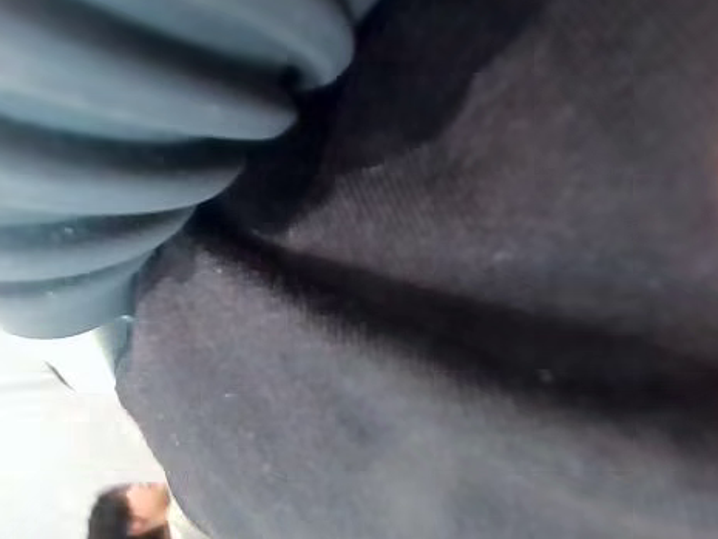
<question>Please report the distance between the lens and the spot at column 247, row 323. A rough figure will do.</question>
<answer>Approximately 3 in</answer>
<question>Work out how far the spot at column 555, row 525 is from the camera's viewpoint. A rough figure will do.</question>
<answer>Approximately 3 in</answer>
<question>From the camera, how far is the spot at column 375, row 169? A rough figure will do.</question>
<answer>Approximately 3 in</answer>
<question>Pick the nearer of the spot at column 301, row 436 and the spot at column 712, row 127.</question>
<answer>The spot at column 712, row 127</answer>
